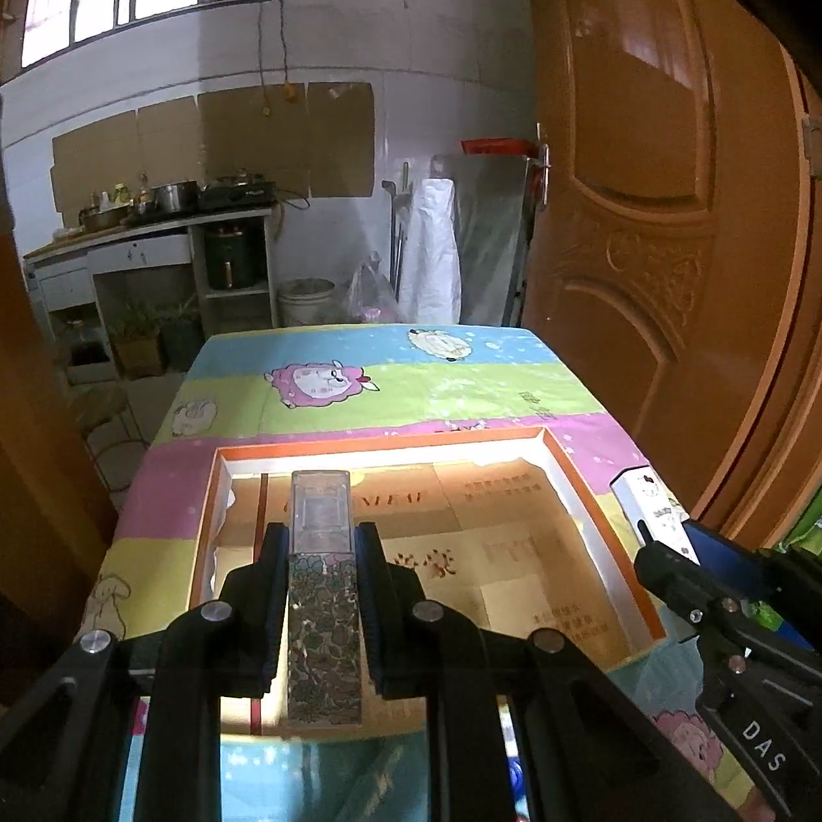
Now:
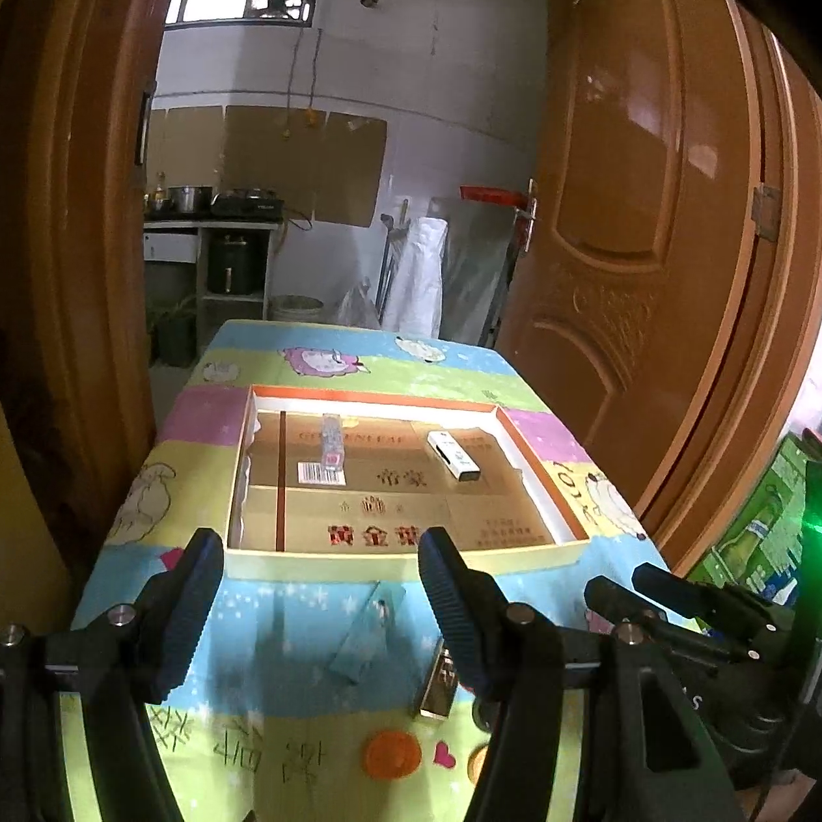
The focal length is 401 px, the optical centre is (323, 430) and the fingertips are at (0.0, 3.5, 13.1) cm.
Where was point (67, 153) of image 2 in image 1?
out of view
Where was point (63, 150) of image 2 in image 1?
out of view
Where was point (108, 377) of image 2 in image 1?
[13, 481]
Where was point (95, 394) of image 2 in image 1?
out of view
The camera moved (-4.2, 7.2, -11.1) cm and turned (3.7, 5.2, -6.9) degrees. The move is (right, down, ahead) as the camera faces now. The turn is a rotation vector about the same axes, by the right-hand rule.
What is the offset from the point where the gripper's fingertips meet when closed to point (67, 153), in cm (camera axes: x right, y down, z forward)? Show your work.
Same point in image 1: out of view, so can't triangulate
Estimated depth ~ 15.7 cm
Right of the camera ~ -15.2 cm
Down from the camera ~ -16.5 cm
From the fingertips = (right, down, depth) - fingertips = (-15.2, -16.5, 15.7) - (0.0, 3.5, 13.1) = (-15.2, -20.0, 2.6) cm
Between the fingers? no
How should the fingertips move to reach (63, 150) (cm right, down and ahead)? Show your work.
Same point in image 1: out of view, so can't triangulate
Estimated depth ~ 15.3 cm
Right of the camera ~ -15.3 cm
Down from the camera ~ -16.5 cm
From the fingertips = (right, down, depth) - fingertips = (-15.3, -16.5, 15.3) - (0.0, 3.5, 13.1) = (-15.3, -20.0, 2.2) cm
Between the fingers? no
